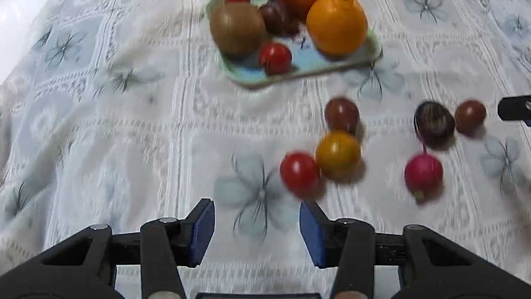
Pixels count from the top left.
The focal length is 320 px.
How is the pink radish positioned relative to the camera? Give its x, y, z in inches, where the axes are x right, y down, z forward.
Answer: 5.4, 1.3, 9.3
Give the position of the kiwi in the camera frame (x right, y down, z forward), in inches.
Answer: -0.8, -4.1, 12.1
